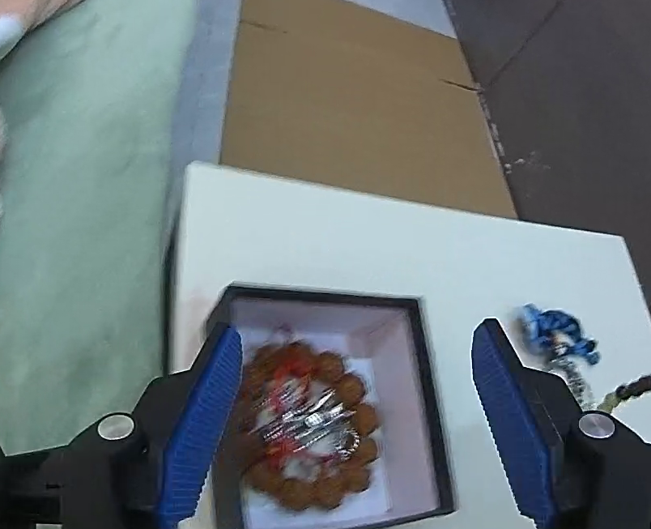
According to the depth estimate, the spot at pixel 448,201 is 106.8 centimeters from the camera.
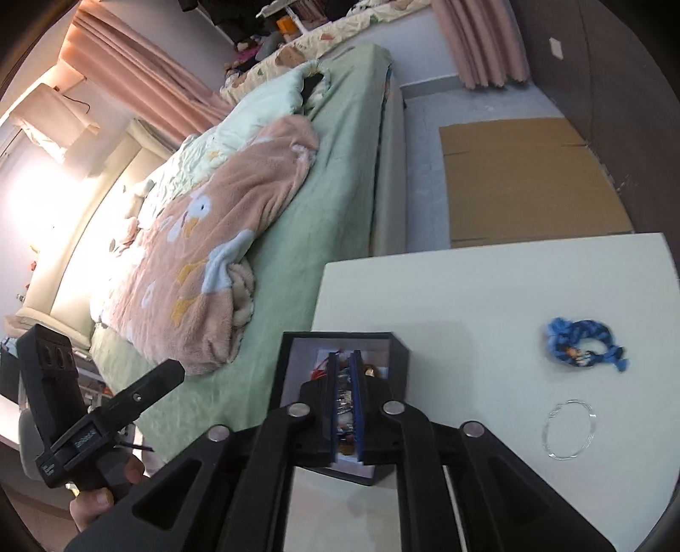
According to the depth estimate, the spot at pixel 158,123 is 146.0 centimeters from the camera.
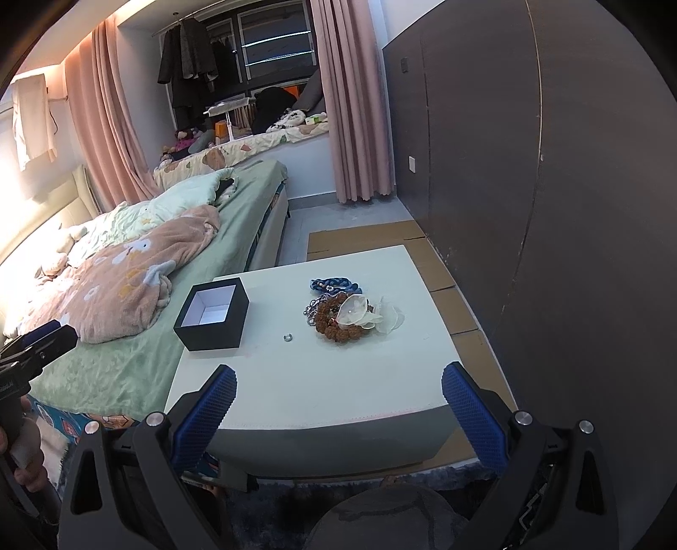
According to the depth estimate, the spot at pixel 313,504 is 50.8 centimeters from the camera.
